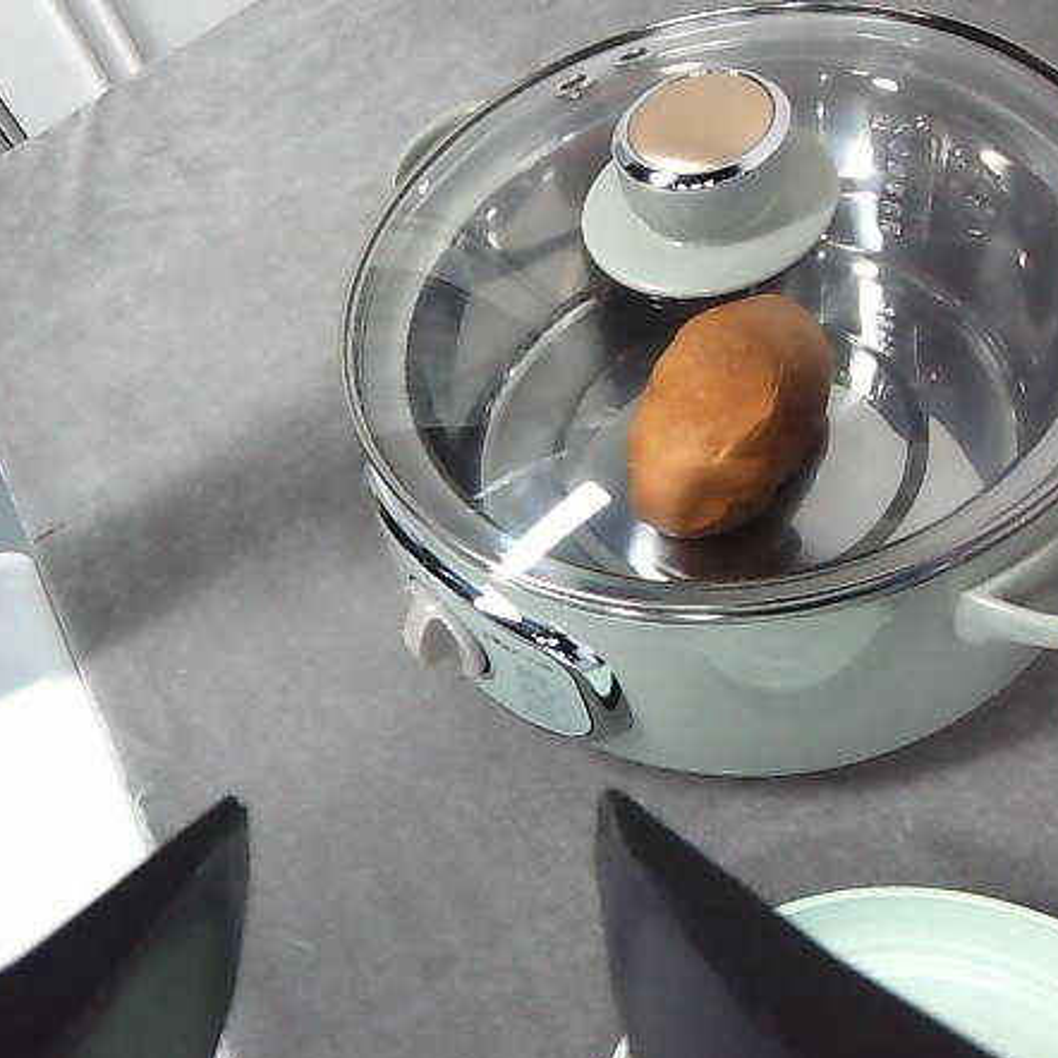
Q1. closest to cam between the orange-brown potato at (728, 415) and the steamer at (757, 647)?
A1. steamer

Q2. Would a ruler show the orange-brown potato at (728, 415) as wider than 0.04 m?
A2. yes

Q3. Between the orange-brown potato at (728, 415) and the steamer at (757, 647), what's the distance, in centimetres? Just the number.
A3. 9.3

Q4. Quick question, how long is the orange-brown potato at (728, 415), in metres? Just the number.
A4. 0.090

